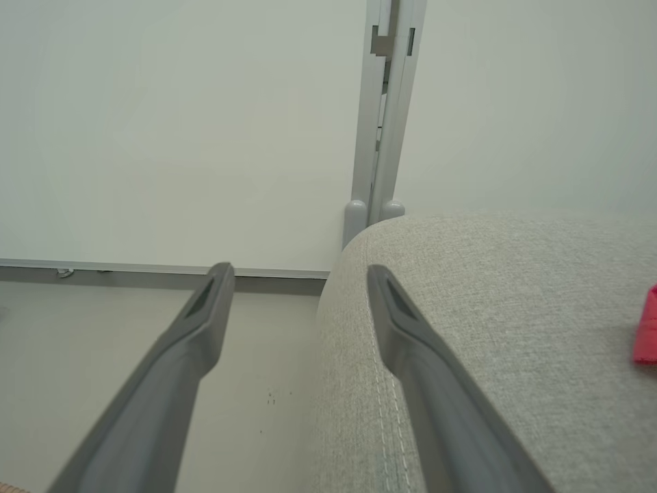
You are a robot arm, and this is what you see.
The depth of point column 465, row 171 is 58.7 cm.
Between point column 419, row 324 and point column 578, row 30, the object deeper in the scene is point column 578, row 30.
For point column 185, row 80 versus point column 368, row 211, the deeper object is point column 368, row 211.
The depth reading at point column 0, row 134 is 52.4 cm.
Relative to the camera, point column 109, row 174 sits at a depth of 57.1 cm.
